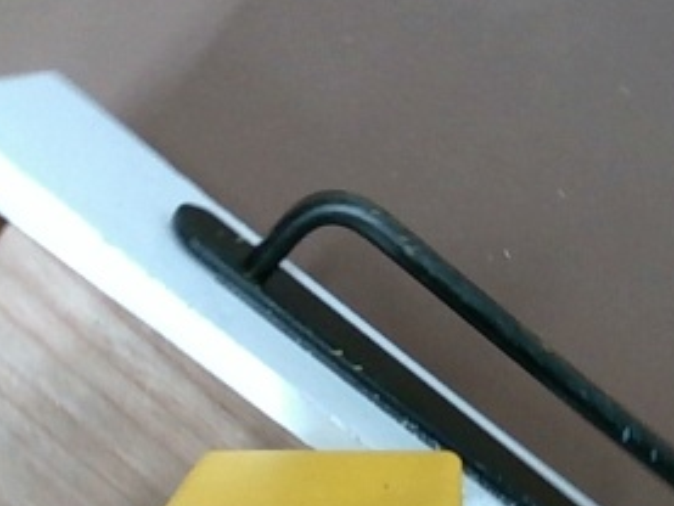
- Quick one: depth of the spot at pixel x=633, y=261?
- 37.5 cm
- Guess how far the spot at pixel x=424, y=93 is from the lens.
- 36.6 cm
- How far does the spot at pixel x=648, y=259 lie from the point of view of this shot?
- 37.4 cm
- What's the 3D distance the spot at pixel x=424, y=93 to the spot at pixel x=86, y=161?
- 17.5 cm
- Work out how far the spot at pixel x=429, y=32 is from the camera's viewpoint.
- 36.0 cm
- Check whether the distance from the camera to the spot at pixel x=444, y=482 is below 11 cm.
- nope
